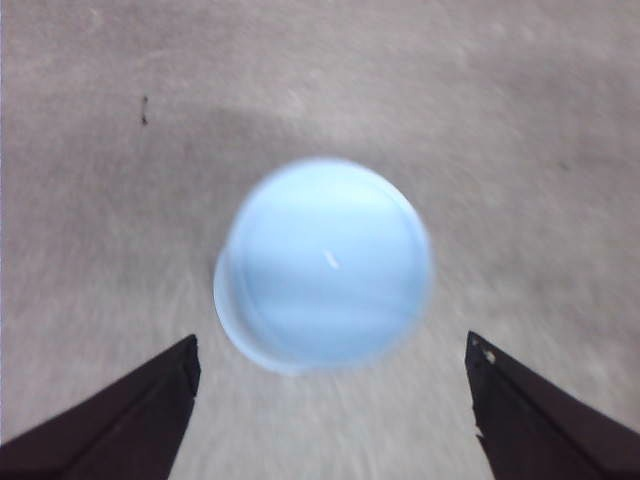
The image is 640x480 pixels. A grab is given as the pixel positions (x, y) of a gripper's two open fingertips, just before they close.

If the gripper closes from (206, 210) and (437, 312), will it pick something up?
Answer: Yes

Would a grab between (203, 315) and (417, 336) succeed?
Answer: Yes

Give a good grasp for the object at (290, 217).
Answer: [[246, 179], [396, 364]]

